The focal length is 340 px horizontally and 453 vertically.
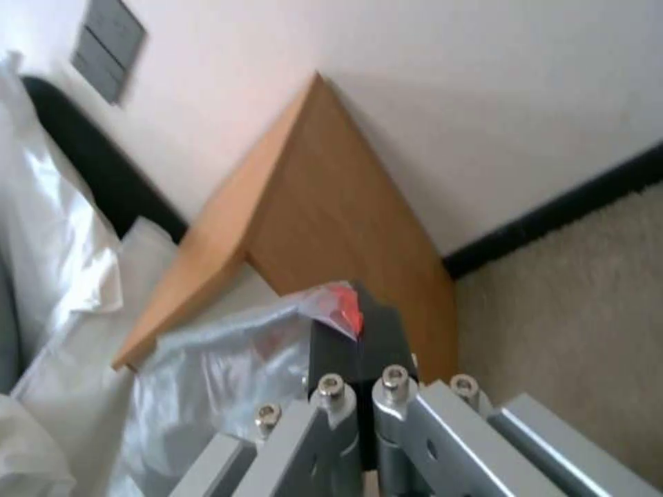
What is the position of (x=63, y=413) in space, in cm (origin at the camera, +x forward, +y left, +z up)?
(54.2, 43.7, -20.0)

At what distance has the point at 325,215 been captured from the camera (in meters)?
0.454

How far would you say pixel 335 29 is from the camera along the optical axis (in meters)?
0.517

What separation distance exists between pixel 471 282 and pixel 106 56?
0.790 metres

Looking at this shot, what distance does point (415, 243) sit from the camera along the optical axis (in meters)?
0.631

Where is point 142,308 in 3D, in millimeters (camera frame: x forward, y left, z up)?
(681, 386, -90)

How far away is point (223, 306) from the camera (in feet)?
1.291

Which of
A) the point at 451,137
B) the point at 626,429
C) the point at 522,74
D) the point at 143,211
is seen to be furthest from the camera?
the point at 143,211

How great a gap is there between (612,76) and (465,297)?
357 millimetres

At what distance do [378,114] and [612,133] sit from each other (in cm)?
35.3

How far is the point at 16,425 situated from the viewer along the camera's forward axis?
45.9cm

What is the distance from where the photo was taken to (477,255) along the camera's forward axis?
2.231 feet

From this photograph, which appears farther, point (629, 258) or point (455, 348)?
point (455, 348)

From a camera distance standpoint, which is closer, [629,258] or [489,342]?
[629,258]

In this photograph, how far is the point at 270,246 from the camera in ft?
1.199

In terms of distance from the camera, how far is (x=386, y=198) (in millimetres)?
595

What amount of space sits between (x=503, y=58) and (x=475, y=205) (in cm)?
20.4
